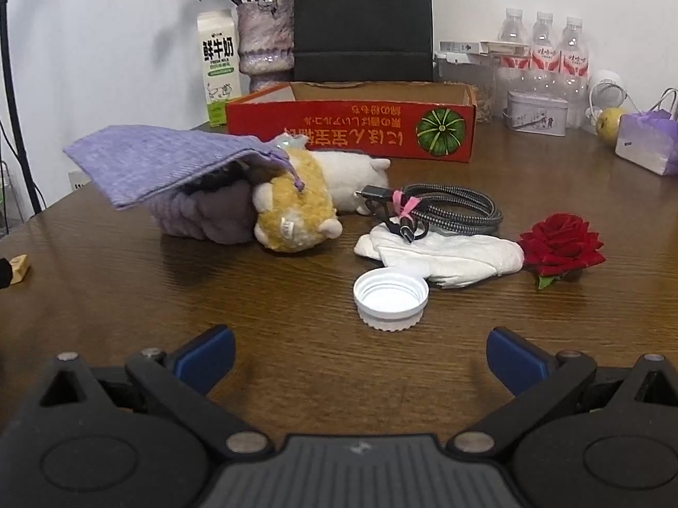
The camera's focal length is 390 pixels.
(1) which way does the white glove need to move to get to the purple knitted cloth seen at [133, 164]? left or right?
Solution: Left.
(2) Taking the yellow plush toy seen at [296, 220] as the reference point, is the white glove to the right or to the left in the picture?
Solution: Right.
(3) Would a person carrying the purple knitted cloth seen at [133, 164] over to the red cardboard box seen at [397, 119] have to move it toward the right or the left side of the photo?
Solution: Right.
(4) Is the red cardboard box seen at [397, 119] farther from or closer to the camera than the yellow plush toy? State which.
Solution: Farther.
